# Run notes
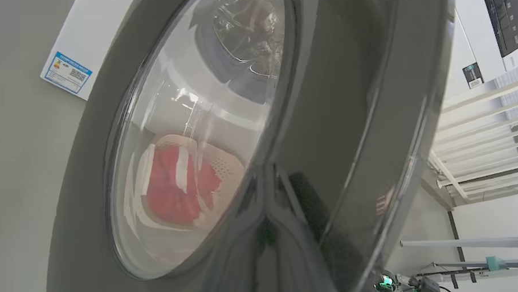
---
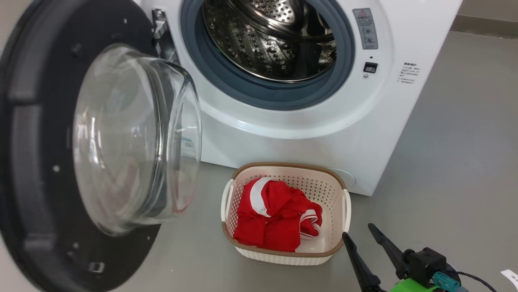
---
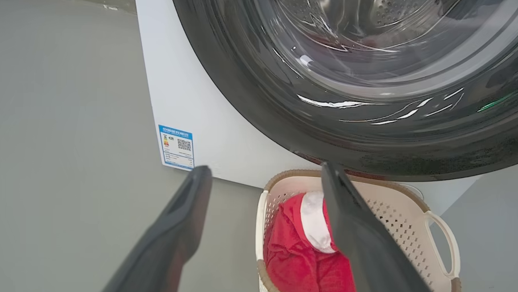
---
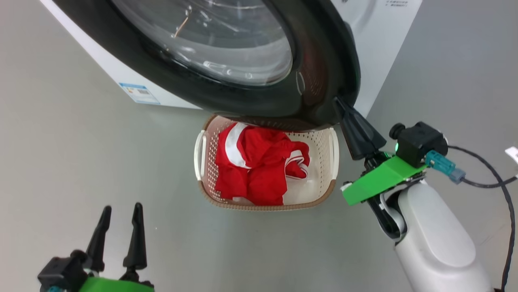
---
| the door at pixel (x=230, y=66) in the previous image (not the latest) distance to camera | 0.348 meters. |
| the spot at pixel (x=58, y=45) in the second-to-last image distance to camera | 0.854 meters. |
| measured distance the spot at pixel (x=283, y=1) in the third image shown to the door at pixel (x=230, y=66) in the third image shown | 0.104 meters. |
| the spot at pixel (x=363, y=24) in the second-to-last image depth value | 0.332 meters. |
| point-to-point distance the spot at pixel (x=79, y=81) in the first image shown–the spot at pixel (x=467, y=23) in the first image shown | 0.732 meters. |
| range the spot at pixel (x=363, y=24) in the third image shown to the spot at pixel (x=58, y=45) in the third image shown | 0.928 meters. |
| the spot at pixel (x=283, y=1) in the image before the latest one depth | 0.330 meters. |
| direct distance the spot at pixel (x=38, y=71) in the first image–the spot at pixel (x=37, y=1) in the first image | 0.163 meters. |
